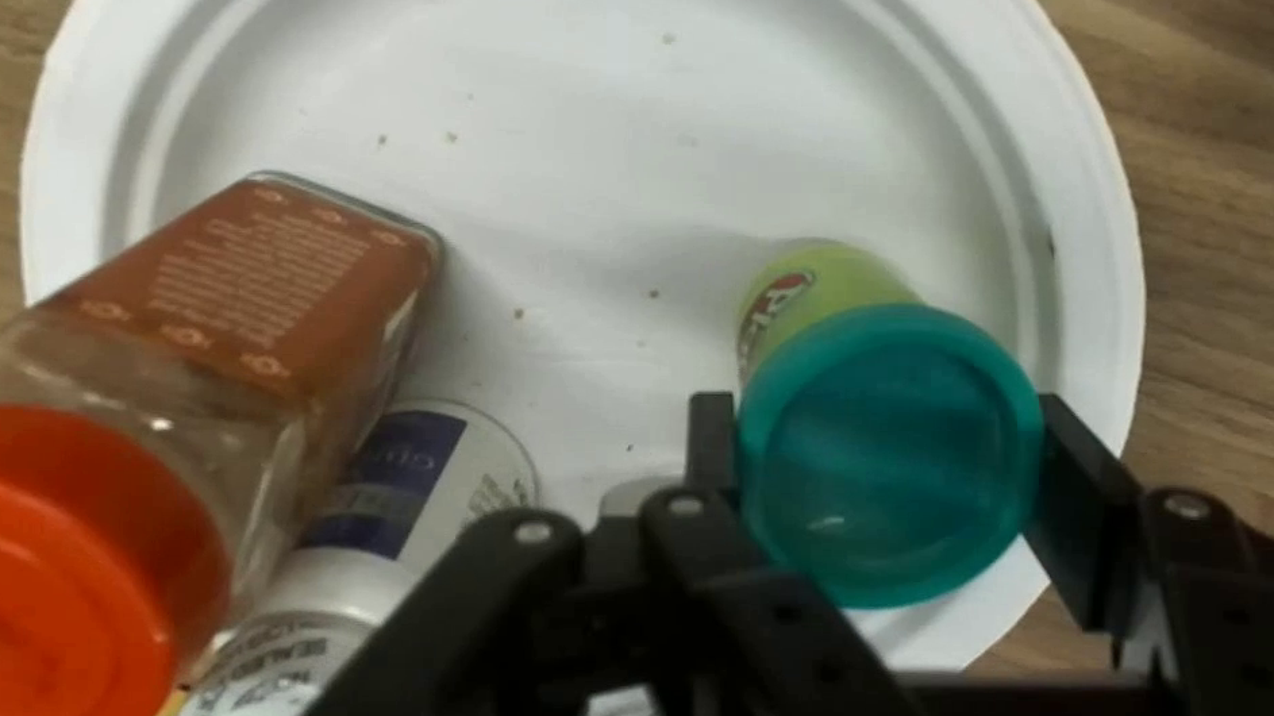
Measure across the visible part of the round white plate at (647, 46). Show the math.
Actual size ~ 20.3 cm
Edges: (23, 172), (1122, 172)
Size in pixels = 1122 - 23 = 1099 px
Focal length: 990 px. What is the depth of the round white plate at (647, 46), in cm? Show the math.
Depth = focal length * actual size / size in pixels = 990 * 20.3 / 1099 = 18.3 cm
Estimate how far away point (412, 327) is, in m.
0.204
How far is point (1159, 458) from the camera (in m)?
0.220
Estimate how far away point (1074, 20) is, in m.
0.183
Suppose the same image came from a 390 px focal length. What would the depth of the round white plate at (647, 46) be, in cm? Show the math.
Depth = focal length * actual size / size in pixels = 390 * 20.3 / 1099 = 7.2 cm
